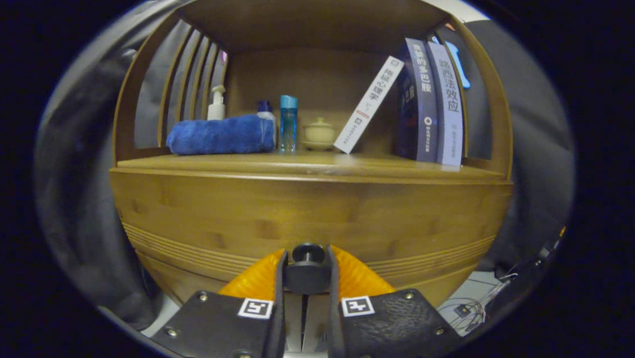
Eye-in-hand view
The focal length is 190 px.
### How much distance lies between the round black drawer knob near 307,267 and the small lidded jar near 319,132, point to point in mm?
316

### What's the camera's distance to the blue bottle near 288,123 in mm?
391

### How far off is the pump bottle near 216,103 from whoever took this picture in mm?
365

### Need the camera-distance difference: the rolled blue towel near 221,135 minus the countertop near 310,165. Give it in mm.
84

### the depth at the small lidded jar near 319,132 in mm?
370

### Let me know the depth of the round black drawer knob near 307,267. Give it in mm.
106

